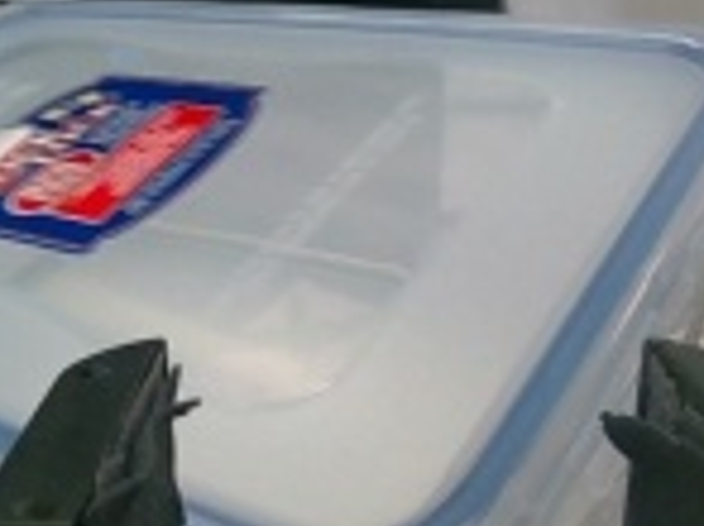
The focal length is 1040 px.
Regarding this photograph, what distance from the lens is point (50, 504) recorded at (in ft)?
0.24

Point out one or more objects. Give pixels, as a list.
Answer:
- container (261, 294)

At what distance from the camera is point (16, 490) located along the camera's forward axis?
0.248 ft

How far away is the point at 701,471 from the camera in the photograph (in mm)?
89

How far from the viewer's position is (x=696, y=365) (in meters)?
0.10
